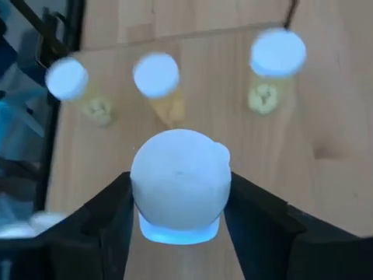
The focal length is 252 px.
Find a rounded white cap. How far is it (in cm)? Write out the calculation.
Pixel: (180, 187)
Edges: (180, 129), (180, 243)
Size in the image = 243 − 129 = 114 px
Actual size ≈ 4.4 cm
Depth = focal length × actual size / size in the image = 252 × 4.4 / 114 = 9.7 cm
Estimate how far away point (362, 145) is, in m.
0.200
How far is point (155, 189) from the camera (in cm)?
9.1
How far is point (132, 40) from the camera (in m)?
0.293
